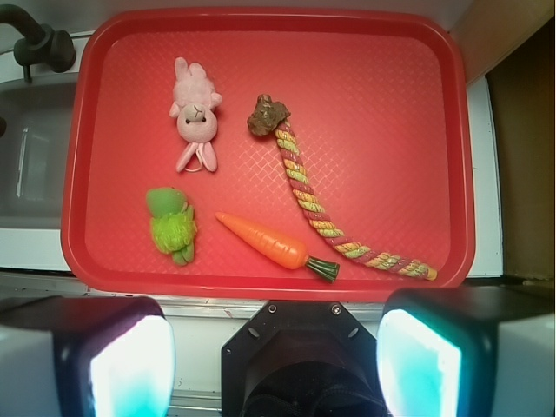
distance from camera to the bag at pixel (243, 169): bag not visible
